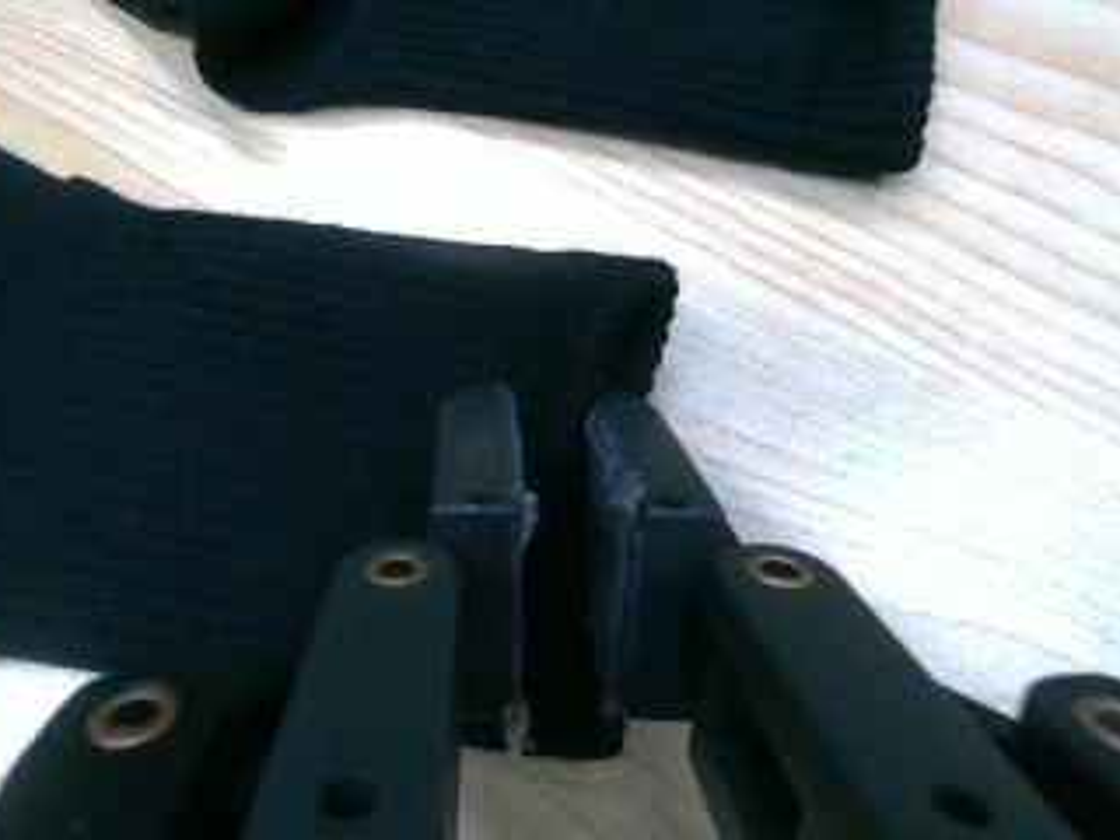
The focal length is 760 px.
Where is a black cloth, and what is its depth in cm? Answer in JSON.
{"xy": [785, 82], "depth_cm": 13.2}
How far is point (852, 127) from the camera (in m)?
0.13
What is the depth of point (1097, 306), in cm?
12.0
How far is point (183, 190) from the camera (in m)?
0.14
